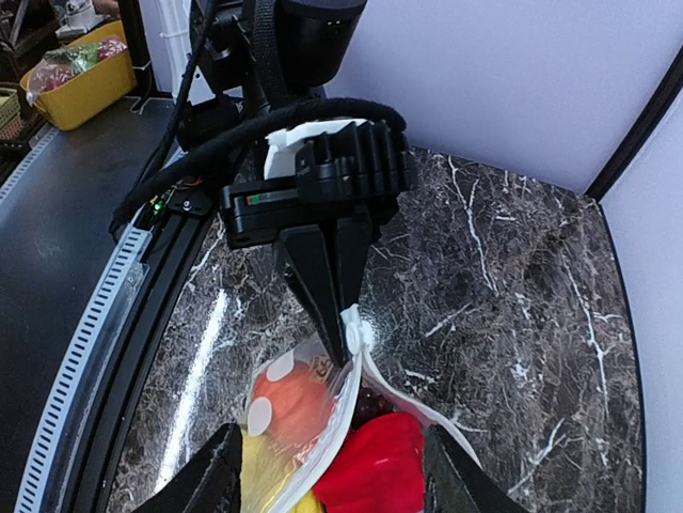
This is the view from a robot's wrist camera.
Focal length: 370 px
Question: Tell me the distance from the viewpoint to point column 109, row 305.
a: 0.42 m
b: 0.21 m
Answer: a

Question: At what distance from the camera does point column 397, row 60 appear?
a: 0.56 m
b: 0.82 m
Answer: a

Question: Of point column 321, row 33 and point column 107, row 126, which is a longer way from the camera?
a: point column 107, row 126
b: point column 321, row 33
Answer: a

